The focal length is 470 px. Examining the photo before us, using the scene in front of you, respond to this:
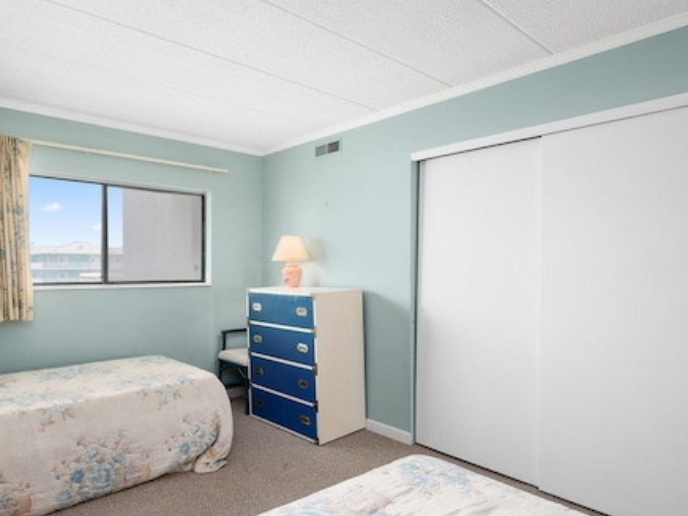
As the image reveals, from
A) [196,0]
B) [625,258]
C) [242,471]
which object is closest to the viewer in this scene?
[196,0]

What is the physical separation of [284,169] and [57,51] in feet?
7.31

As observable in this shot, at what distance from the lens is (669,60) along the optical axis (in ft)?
7.60

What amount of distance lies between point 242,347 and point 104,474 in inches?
78.8

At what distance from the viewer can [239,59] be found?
2.58 meters

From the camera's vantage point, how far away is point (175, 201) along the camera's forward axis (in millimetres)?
4643

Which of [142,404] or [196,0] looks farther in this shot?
[142,404]

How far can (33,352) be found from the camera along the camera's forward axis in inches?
129

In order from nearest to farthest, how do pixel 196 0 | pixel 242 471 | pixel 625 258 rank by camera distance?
pixel 196 0, pixel 625 258, pixel 242 471

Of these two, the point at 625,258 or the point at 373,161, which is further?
the point at 373,161

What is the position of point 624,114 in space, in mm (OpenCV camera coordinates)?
(1371, -706, 2434)

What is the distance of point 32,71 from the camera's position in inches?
105

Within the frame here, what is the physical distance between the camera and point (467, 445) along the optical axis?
312cm

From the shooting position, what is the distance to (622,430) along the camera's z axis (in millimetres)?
2448

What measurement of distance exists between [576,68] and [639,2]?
1.55 ft

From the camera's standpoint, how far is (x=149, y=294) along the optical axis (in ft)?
12.8

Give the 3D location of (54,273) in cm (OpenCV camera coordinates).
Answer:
(-225, 12, 354)

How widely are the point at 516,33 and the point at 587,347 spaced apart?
1.64 m

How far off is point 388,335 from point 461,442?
0.86 metres

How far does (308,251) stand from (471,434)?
1943 mm

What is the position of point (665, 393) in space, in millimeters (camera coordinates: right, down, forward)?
(1500, 639, 2330)

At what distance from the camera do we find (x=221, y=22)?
7.15 ft

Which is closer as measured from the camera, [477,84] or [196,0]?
[196,0]
